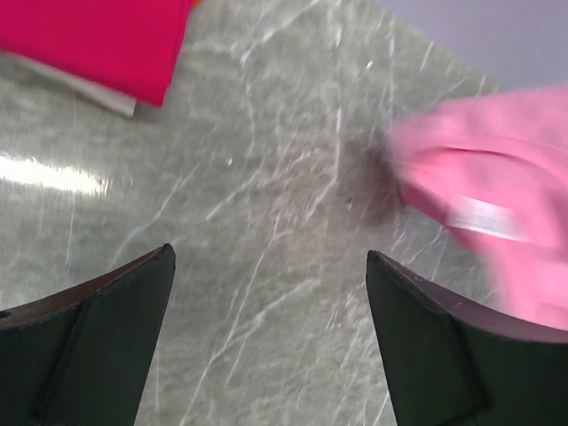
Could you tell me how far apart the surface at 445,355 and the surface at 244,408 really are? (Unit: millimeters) 371 mm
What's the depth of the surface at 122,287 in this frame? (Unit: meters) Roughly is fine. 0.10 m
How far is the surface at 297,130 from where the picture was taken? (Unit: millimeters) 420 mm
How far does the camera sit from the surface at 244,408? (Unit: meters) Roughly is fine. 0.39 m
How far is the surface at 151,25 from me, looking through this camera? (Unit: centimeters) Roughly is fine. 27 cm
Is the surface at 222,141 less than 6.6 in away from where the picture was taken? nope
